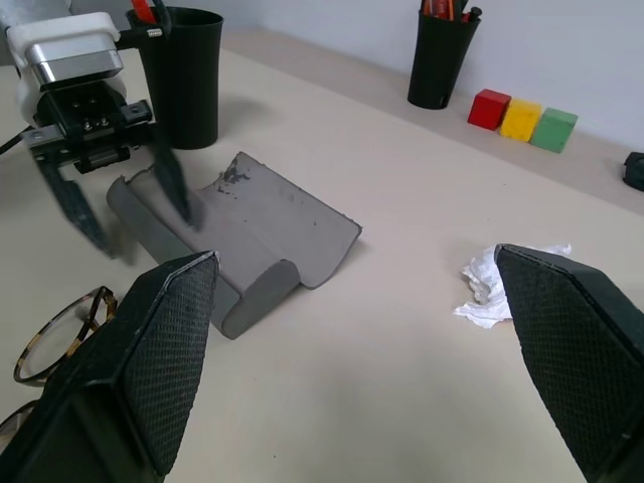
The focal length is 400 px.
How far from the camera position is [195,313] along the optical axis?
0.276 ft

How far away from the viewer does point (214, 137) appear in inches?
16.25

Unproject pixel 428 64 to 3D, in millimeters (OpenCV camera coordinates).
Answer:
(148, -239, 541)

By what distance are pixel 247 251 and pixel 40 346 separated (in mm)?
130

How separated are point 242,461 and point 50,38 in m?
0.232

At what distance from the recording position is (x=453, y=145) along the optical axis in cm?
47.7

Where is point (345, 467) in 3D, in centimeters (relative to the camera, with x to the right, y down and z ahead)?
(1.2, 10.3, 17.9)

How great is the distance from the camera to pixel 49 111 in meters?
0.235

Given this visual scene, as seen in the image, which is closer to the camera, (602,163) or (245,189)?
(245,189)

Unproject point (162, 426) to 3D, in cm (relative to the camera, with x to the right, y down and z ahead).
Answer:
(-2.7, 3.2, 6.7)

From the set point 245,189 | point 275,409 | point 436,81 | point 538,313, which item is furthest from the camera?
point 436,81

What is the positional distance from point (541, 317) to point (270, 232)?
23.1 centimetres

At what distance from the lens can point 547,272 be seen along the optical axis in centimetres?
7.8

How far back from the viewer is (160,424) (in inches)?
2.61

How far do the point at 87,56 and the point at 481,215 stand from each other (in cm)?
31.6

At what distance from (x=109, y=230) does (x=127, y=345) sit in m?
0.261

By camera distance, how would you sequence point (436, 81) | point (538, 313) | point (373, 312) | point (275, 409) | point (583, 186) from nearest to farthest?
point (538, 313) < point (275, 409) < point (373, 312) < point (583, 186) < point (436, 81)

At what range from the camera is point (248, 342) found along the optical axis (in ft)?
0.739

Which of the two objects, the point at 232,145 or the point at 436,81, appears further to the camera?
the point at 436,81

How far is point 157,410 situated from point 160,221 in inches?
8.39

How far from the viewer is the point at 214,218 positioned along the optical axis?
302 mm

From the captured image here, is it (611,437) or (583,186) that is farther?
(583,186)

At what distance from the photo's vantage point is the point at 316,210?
29.0 cm
